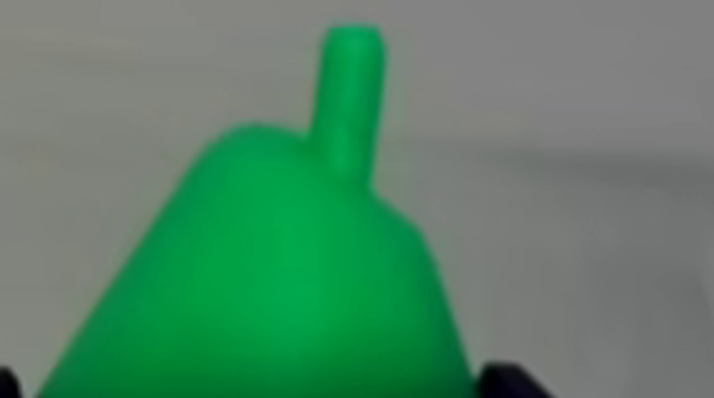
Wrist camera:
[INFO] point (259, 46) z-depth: 45cm
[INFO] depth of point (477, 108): 50cm
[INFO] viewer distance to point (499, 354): 45cm
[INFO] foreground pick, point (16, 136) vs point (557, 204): point (16, 136)
